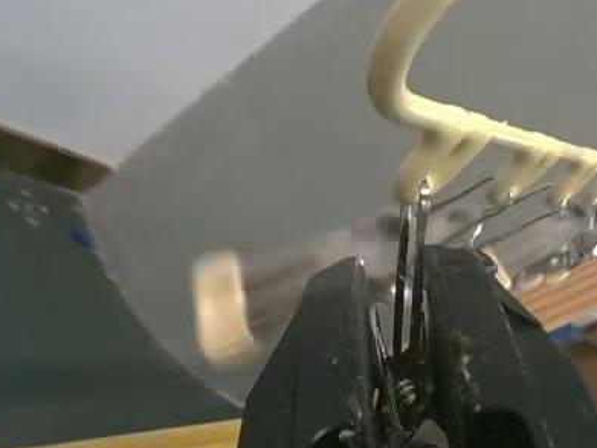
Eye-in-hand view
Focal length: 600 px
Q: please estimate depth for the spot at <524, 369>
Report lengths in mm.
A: Maybe 65 mm.
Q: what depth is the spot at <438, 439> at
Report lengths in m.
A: About 0.08 m from the camera.
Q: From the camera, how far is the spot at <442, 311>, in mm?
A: Its depth is about 76 mm.
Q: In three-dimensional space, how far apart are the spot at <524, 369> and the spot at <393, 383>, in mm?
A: approx 27 mm
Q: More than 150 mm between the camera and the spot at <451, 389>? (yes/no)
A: No.
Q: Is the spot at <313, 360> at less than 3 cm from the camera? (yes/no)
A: No.
